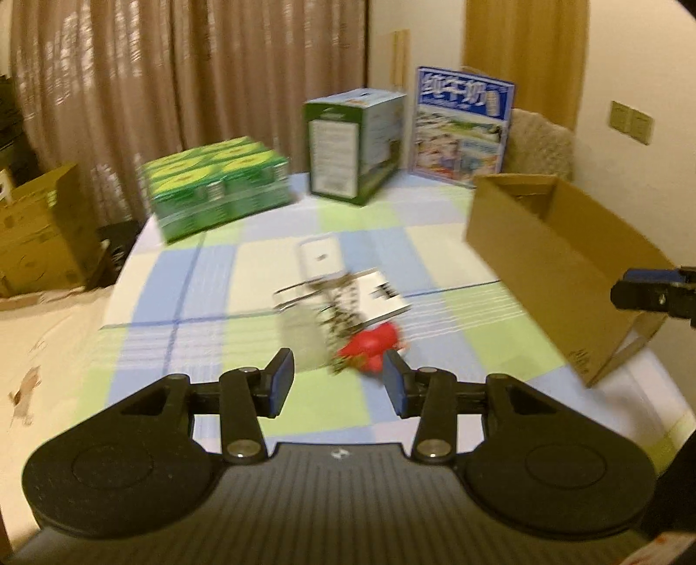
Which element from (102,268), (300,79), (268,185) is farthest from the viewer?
(300,79)

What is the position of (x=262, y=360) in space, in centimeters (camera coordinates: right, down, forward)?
(-8.7, 9.4, 35.1)

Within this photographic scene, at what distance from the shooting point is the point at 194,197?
0.508 m

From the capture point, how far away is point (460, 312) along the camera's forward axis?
16.18 inches

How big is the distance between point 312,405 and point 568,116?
1123 millimetres

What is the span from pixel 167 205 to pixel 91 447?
0.520 meters

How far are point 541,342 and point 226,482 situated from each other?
42.9cm

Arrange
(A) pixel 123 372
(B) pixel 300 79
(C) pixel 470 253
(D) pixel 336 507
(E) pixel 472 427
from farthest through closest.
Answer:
(B) pixel 300 79 → (C) pixel 470 253 → (A) pixel 123 372 → (E) pixel 472 427 → (D) pixel 336 507

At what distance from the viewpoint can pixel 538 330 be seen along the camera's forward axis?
380mm

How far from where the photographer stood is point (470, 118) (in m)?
0.626

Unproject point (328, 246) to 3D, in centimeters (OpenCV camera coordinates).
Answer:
(-1.5, -4.1, 43.8)

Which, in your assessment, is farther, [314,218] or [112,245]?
[112,245]

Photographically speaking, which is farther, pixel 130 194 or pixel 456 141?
pixel 130 194

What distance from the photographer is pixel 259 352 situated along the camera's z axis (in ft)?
1.181

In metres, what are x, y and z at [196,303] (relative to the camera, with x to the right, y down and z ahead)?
(-0.198, 0.036, 0.418)

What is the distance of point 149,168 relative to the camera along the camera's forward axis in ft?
1.882

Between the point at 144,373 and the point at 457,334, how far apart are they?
0.384m

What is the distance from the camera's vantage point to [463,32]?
59.4 centimetres

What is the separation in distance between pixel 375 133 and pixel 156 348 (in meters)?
0.521

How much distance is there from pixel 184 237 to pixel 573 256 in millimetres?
606

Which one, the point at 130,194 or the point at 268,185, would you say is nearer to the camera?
the point at 268,185

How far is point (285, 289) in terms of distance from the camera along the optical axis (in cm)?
44.4

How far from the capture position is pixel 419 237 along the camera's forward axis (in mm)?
552
